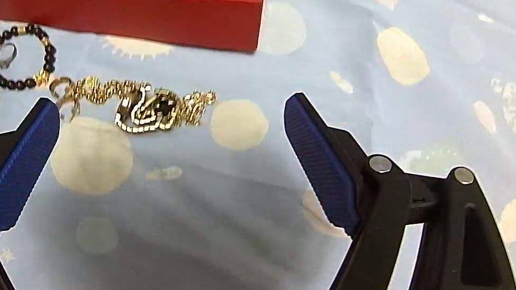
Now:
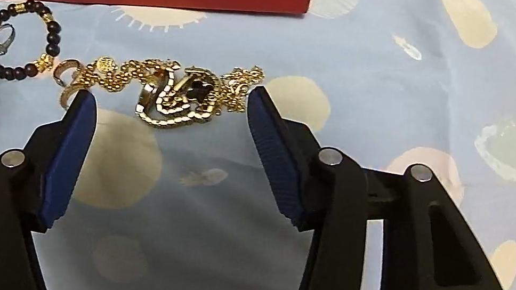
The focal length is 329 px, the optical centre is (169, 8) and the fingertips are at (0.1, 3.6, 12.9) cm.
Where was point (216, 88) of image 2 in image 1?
[178, 105]
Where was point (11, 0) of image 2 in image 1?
[14, 23]
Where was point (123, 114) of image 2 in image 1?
[104, 122]
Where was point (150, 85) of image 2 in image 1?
[126, 100]
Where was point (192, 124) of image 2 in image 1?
[157, 132]
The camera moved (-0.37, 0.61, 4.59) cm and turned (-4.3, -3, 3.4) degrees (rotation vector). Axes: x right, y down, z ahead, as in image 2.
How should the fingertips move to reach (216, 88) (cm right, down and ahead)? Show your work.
In image 1: (178, 105)
Lens distortion: too large to triangulate
Estimated depth ~ 14.7 cm
Right of the camera ~ 2.2 cm
Down from the camera ~ 3.7 cm
From the fingertips = (right, down, depth) - fingertips = (2.2, 3.7, 14.7) - (0.1, 3.6, 12.9) = (2.1, 0.1, 1.8) cm
Would the fingertips close on that exact spot? no
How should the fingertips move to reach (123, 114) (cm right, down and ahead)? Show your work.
In image 1: (104, 122)
Lens distortion: too large to triangulate
Estimated depth ~ 15.6 cm
Right of the camera ~ -2.3 cm
Down from the camera ~ 5.3 cm
From the fingertips = (right, down, depth) - fingertips = (-2.3, 5.3, 15.6) - (0.1, 3.6, 12.9) = (-2.4, 1.7, 2.7) cm
Would the fingertips close on that exact spot? no
